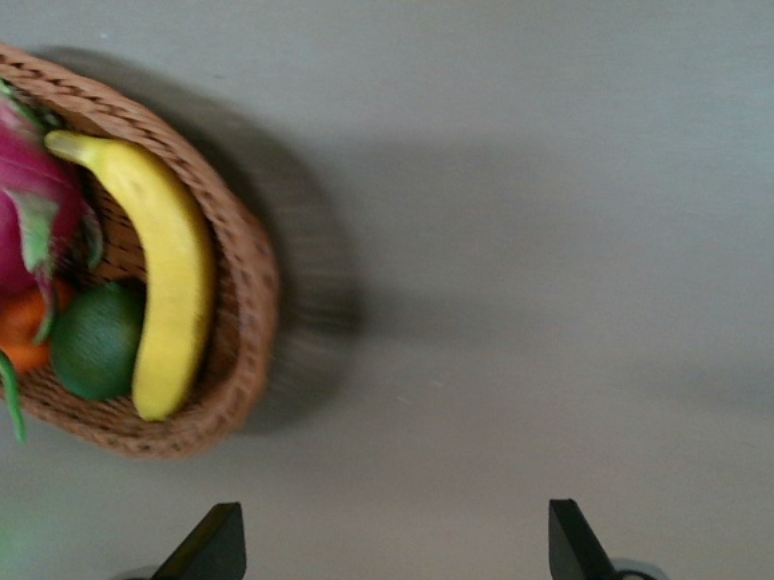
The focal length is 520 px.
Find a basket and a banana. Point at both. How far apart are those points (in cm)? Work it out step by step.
Basket: at (238, 388), depth ≈ 31.9 cm
Banana: at (165, 214), depth ≈ 31.2 cm
Offset across the image ≈ 11.4 cm
Depth offset = 31.9 − 31.2 = 0.7 cm
Total distance = √(offset across the image² + depth offset²) = √(11.4² + 0.7²) = 11.4 cm
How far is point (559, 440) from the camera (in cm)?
35.5
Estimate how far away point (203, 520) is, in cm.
13.7
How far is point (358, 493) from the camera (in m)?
0.412
